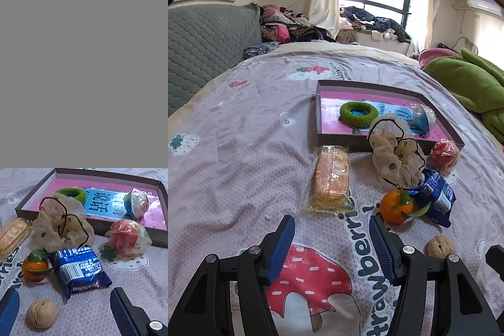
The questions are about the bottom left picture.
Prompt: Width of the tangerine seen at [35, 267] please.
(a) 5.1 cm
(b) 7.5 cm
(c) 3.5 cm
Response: (c) 3.5 cm

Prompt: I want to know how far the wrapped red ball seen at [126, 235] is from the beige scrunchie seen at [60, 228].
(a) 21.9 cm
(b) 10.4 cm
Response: (b) 10.4 cm

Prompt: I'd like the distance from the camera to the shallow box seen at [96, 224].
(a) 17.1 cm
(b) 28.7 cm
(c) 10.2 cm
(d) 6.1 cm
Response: (b) 28.7 cm

